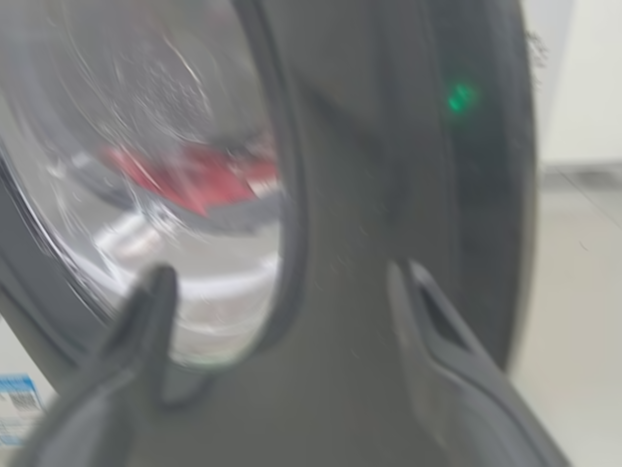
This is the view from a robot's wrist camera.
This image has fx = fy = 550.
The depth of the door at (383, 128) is 112mm.
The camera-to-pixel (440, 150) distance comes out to 105mm.
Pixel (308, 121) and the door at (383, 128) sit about 23mm from each other.
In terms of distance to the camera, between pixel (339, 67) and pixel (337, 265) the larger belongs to pixel (337, 265).
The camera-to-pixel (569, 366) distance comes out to 735mm.
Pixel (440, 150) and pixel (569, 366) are 726mm apart.
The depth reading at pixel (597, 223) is 1045mm.
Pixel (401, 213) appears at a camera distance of 118mm.
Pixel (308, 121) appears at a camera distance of 128mm.
